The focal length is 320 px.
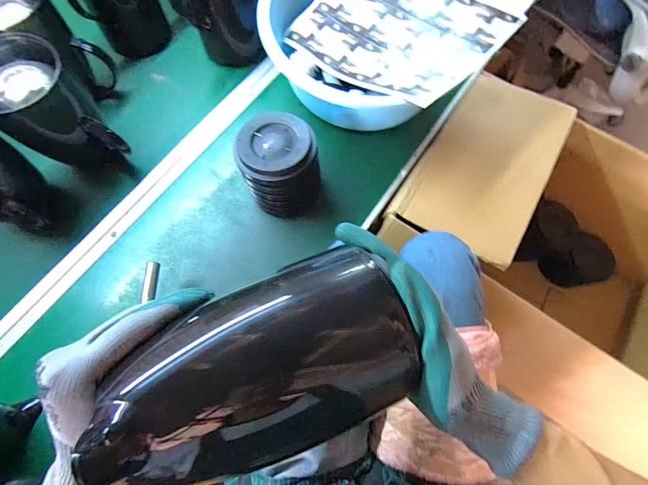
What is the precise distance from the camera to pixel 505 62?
1240mm

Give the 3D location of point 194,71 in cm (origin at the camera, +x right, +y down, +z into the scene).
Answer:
(-27.8, -36.6, 69.6)

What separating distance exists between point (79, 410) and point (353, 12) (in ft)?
2.31

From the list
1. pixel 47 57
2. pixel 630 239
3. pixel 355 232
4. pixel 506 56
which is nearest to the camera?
pixel 355 232

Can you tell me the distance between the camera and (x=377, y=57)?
571mm

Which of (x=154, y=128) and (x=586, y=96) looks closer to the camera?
(x=154, y=128)

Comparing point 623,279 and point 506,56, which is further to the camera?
point 506,56

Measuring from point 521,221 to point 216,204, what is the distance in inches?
20.60

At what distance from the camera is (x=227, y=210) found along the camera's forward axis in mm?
574

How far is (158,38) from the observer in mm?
700

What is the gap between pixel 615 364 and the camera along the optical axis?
0.49m

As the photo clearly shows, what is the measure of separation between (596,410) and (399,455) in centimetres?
40.0

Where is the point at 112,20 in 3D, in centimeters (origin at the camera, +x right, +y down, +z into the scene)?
(-40.2, -42.3, 61.7)

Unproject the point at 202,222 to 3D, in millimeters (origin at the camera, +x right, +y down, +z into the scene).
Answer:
(-212, -36, 568)

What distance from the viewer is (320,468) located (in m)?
0.38

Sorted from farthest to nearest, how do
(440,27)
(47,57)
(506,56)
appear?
(506,56)
(440,27)
(47,57)

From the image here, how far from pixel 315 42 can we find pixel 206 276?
0.47 metres

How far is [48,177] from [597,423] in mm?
1042

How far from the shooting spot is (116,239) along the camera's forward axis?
55.6 cm

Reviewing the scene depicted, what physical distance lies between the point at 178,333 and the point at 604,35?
150.3cm

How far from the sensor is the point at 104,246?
55.2 cm

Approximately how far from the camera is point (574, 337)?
19.94 inches

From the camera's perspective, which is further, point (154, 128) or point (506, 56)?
point (506, 56)
